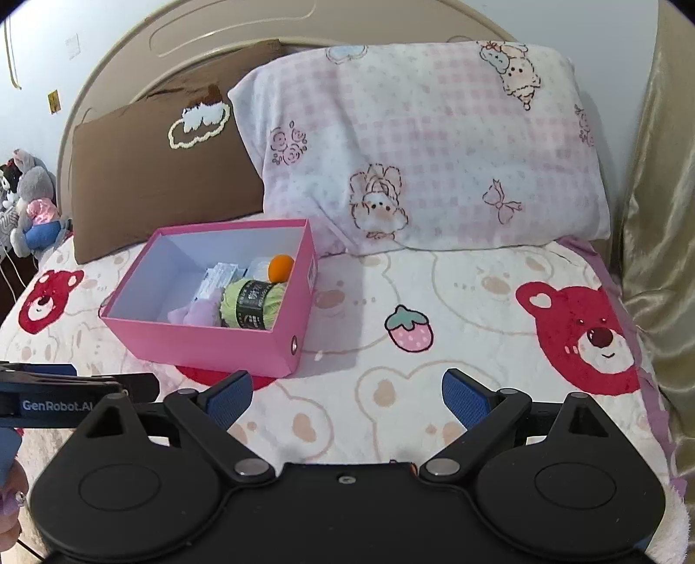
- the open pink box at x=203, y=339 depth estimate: 35.5cm.
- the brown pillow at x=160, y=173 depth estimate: 55.3cm.
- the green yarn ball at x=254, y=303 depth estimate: 40.6cm.
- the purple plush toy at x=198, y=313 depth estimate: 43.0cm.
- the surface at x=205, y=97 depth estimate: 49.6cm.
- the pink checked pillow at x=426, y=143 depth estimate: 46.7cm.
